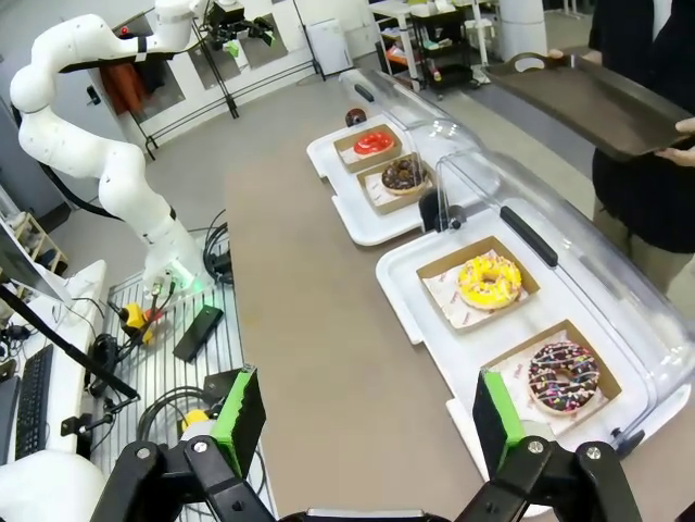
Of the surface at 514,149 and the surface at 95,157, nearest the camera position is the surface at 95,157.
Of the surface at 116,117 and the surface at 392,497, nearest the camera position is the surface at 392,497.
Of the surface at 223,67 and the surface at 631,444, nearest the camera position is the surface at 631,444.
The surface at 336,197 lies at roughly 79.6 centimeters from the camera.
